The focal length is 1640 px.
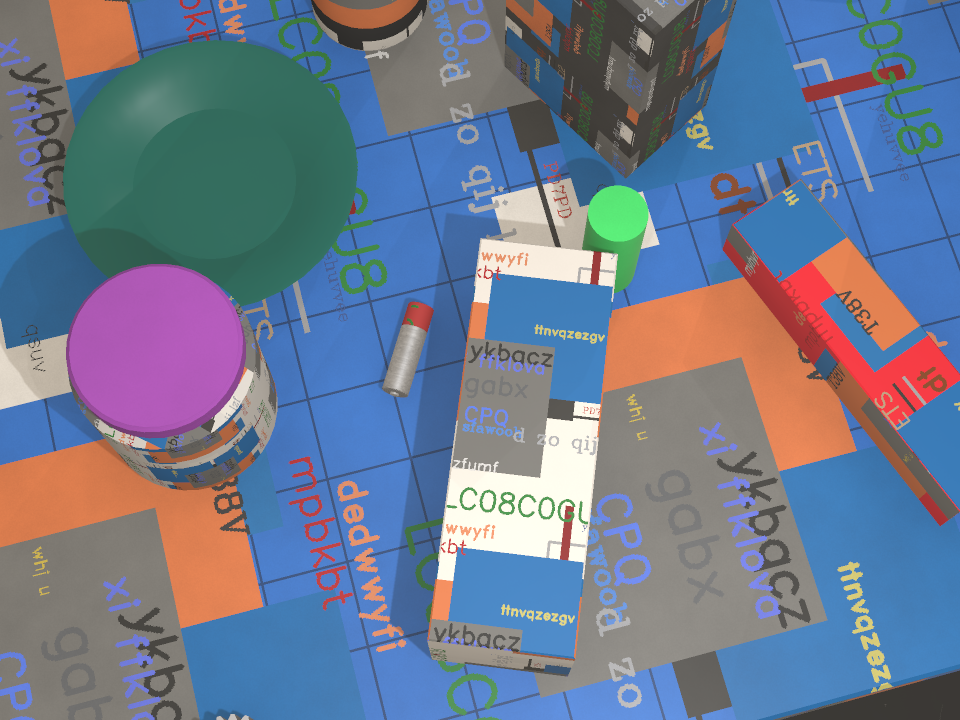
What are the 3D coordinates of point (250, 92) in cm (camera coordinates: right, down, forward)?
(-12.8, -14.9, 91.3)

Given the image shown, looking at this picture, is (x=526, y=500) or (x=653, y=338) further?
(x=653, y=338)

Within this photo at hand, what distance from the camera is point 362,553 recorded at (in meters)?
0.84

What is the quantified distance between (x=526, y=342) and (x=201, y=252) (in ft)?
0.66

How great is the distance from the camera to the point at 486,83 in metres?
0.93

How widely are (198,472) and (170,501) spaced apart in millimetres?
46

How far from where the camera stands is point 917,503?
33.56 inches

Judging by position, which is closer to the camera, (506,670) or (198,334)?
(198,334)

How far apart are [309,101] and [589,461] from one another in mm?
270

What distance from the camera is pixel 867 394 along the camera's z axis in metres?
0.83

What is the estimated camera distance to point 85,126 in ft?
2.95

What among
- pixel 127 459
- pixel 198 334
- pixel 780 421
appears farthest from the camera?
pixel 780 421

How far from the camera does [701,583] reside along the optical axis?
33.08 inches

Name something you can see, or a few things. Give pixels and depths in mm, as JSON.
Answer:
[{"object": "box", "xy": [523, 459], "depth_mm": 784}, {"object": "battery", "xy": [408, 349], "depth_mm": 863}]

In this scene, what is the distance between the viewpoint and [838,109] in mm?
920

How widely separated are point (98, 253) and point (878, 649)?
45.7cm

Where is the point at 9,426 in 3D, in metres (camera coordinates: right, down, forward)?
(-0.249, 0.035, 0.866)

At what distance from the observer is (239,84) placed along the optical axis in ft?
3.00
